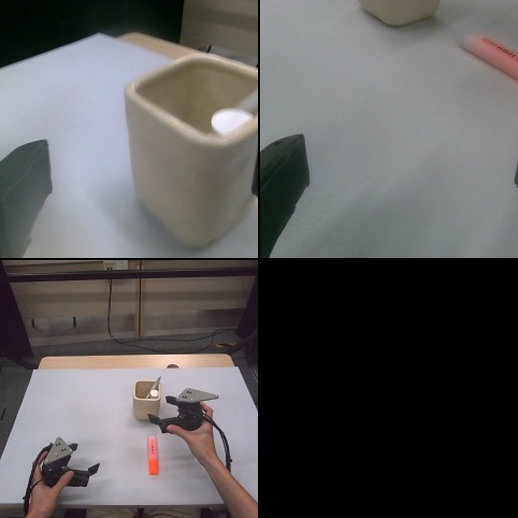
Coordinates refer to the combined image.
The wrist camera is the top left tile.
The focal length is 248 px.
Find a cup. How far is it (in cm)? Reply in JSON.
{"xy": [184, 171], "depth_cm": 12.9}
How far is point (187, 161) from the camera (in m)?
0.124
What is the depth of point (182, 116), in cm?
20.6
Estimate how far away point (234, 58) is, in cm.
162.3
